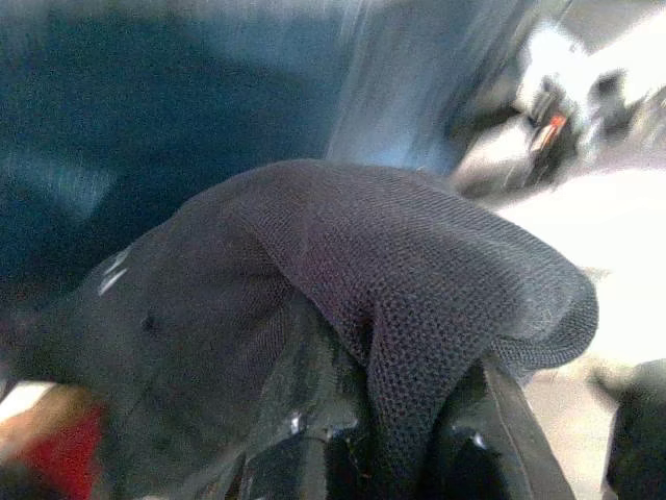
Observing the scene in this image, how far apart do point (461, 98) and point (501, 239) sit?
0.279m

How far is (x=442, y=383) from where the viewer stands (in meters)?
0.059

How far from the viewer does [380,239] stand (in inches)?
2.68

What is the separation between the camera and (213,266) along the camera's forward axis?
11.4cm

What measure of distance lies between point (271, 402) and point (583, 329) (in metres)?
0.064

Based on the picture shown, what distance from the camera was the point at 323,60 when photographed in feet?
0.706

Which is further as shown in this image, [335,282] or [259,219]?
[259,219]

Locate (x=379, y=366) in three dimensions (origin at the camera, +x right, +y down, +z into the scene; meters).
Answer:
(0.006, 0.016, 0.060)

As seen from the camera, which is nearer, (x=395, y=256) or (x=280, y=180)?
(x=395, y=256)

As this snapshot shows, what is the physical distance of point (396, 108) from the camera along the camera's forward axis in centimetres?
30.2

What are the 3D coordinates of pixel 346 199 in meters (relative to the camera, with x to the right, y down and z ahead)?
(0.002, -0.009, 0.079)

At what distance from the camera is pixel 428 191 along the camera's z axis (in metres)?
0.083

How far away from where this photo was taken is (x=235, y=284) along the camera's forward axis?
111 millimetres

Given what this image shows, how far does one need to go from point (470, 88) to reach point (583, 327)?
0.914 feet

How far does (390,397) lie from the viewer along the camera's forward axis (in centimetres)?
5.9

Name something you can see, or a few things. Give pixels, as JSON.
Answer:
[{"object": "dark mesh garment", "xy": [343, 270]}]

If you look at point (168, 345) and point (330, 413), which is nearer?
point (330, 413)

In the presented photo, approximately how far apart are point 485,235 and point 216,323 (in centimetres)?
7.4
